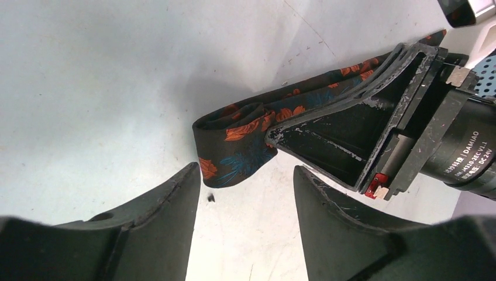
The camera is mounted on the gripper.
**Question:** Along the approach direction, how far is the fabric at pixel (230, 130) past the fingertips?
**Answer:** Approximately 3.1 centimeters.

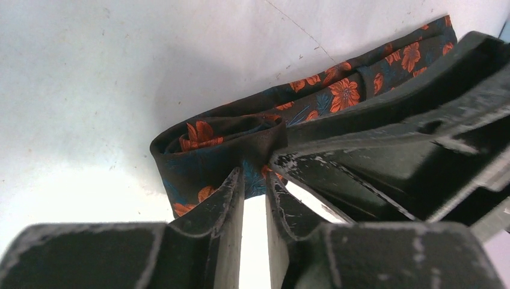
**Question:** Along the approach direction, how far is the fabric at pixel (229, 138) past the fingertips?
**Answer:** Approximately 1.3 centimeters.

